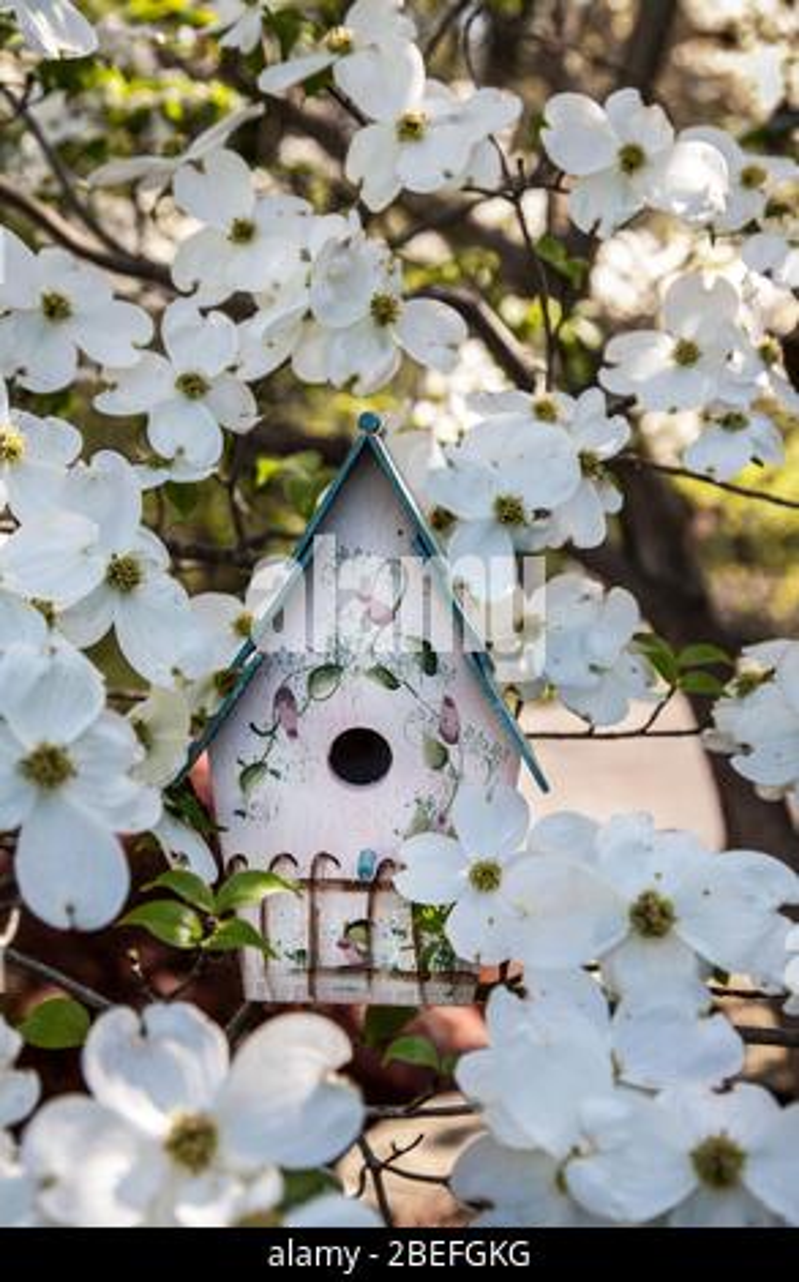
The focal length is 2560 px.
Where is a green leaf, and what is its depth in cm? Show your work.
Position in the image: (249, 890)
Edge pixels: (216, 901), (293, 882)
Size in pixels = √((293 − 216)² + (901 − 882)²) = 79 px
Real size ≈ 2.8 cm
Depth = focal length × real size ÷ size in pixels = 2560 × 2.8 ÷ 79 = 90.7 cm
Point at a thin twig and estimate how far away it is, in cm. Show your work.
Position in the image: (614, 735)
Edge pixels: (527, 737), (702, 729)
Size in pixels = √((702 − 527)² + (737 − 729)²) = 175 px
Real size ≈ 7.6 cm
Depth = focal length × real size ÷ size in pixels = 2560 × 7.6 ÷ 175 = 111.2 cm
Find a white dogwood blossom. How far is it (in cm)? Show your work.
Position in the image: (192, 1119)
Edge pixels: (25, 1166), (342, 1078)
Size in pixels = √((342 − 25)² + (1166 − 1078)²) = 329 px
Real size ≈ 10.1 cm
Depth = focal length × real size ÷ size in pixels = 2560 × 10.1 ÷ 329 = 78.6 cm
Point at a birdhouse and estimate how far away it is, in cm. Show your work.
Position in the image: (355, 748)
Edge pixels: (339, 999), (377, 421)
Size in pixels = √((377 − 339)² + (999 − 421)²) = 579 px
Real size ≈ 23.1 cm
Depth = focal length × real size ÷ size in pixels = 2560 × 23.1 ÷ 579 = 102.1 cm
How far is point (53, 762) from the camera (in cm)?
85.6
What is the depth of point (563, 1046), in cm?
83.0
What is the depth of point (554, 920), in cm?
89.0
